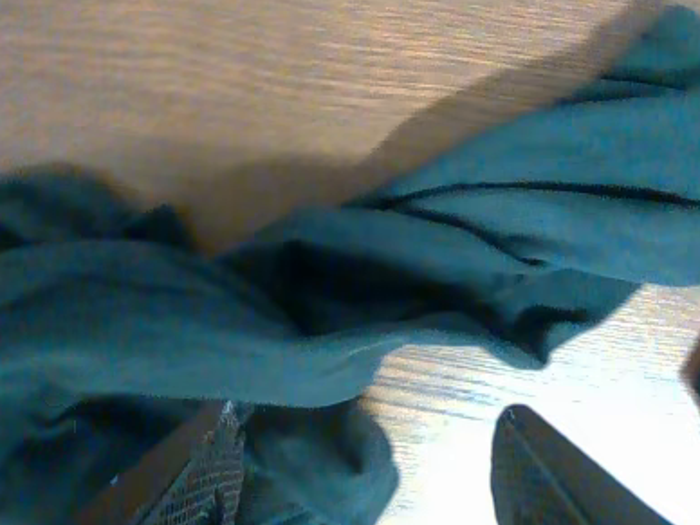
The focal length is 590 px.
How far is the dark cloth seen at (47,327) laterally from where the fingertips are?
[A] left by 0.138m [B] right by 0.138m
A
Give the depth of the dark cloth seen at (47,327) relative to the camera.
[A] 0.550m [B] 0.252m
B
